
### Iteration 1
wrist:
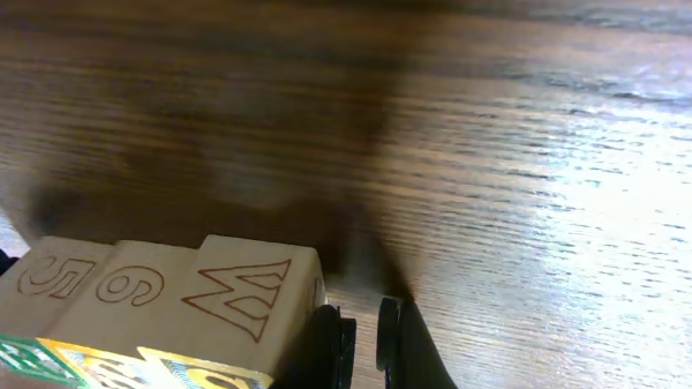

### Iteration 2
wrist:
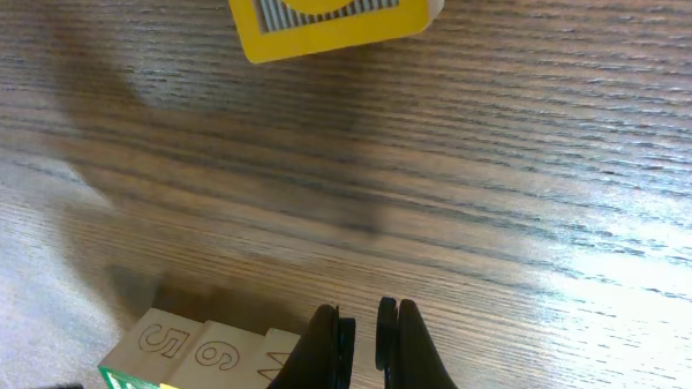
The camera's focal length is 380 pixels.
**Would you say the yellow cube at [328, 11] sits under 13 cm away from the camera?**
Yes

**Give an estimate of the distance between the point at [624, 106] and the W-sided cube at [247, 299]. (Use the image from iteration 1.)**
About 7.5 cm

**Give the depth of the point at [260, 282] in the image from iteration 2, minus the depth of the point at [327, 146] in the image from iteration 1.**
7.0 cm

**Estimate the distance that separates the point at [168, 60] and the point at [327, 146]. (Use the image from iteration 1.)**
About 3.1 cm

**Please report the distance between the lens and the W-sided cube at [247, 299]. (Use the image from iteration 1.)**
About 8.0 cm

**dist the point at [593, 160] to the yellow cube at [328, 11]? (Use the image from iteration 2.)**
About 6.8 cm

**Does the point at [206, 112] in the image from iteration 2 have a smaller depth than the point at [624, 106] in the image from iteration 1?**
No

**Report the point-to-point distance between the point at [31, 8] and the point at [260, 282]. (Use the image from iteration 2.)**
About 11.2 cm

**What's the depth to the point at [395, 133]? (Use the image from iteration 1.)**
About 6.4 cm

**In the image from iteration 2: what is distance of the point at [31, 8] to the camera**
About 10.9 cm

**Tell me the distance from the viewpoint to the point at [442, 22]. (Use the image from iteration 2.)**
About 7.9 cm

